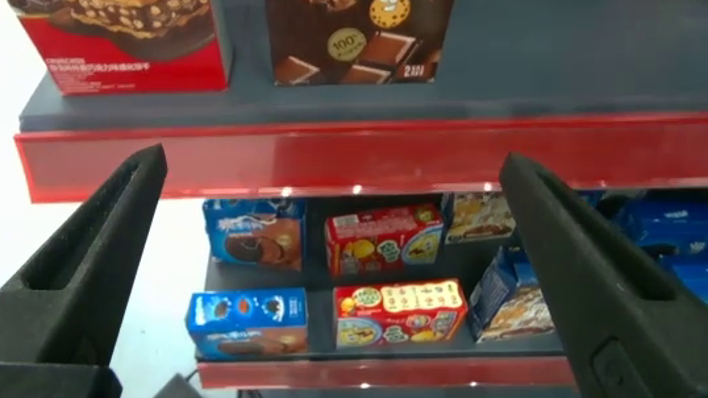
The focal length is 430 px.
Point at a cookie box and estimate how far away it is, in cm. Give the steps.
Position in the image: (248, 323)
Opposite edges: (187, 327), (307, 321)
Span in pixels = sqrt((307 - 187)^2 + (327 - 321)^2) = 120 px
Actual span: about 13.4 cm
Depth = focal length * actual span / span in pixels = 430 * 13.4 / 120 = 48.0 cm
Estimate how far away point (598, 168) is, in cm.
23.5
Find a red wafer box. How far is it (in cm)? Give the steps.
Position in the image: (391, 314)
Opposite edges: (335, 317), (465, 309)
Span in pixels = sqrt((465 - 335)^2 + (317 - 309)^2) = 130 px
Actual span: about 14.7 cm
Depth = focal length * actual span / span in pixels = 430 * 14.7 / 130 = 48.6 cm
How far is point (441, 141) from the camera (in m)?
0.229
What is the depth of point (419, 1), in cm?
20.5
